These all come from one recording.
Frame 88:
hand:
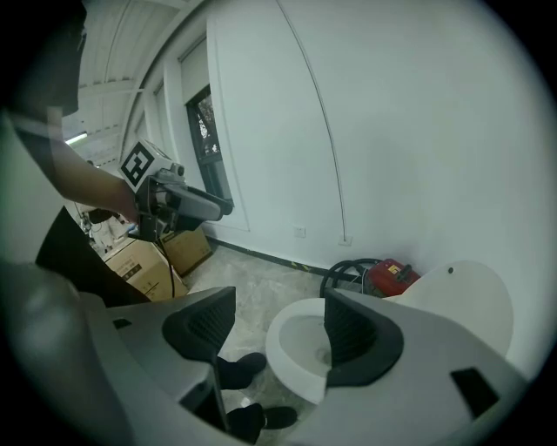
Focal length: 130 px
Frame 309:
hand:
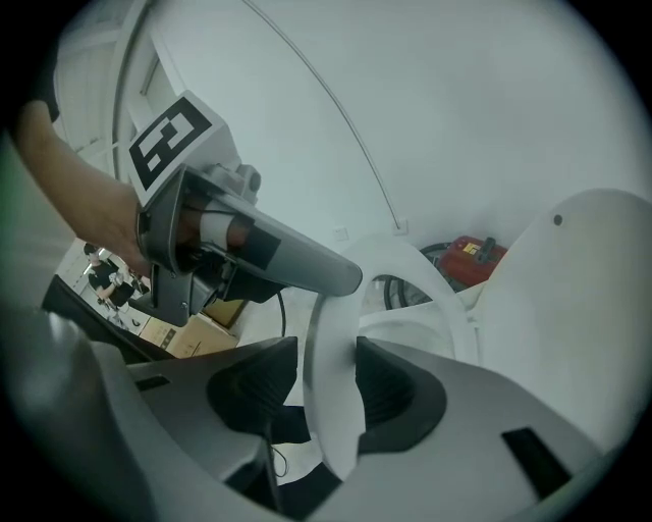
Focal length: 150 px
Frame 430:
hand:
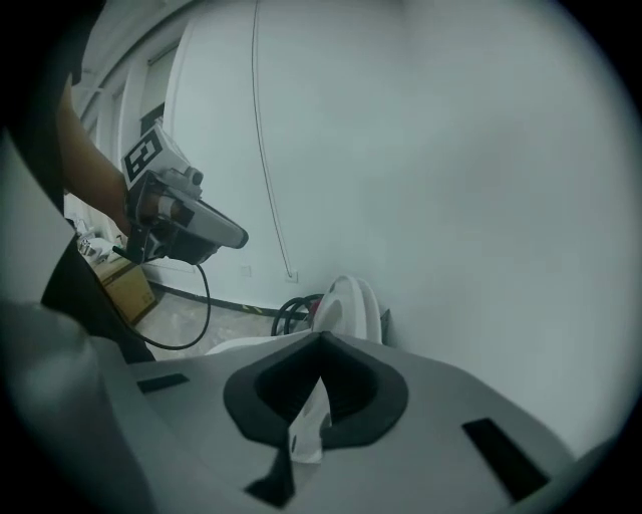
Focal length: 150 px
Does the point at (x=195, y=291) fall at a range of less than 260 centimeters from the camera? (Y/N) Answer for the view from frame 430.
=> Y
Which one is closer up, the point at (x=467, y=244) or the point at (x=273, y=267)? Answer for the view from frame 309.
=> the point at (x=273, y=267)
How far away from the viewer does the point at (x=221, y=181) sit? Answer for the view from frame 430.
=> approximately 74.8 centimeters
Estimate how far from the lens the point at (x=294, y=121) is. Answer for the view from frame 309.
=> approximately 54.1 centimeters
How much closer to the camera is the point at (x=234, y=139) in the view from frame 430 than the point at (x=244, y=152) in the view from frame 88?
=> 24.3 centimeters
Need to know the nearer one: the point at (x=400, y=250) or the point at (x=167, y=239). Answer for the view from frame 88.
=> the point at (x=400, y=250)
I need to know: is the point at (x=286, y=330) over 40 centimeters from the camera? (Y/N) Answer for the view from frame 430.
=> Y
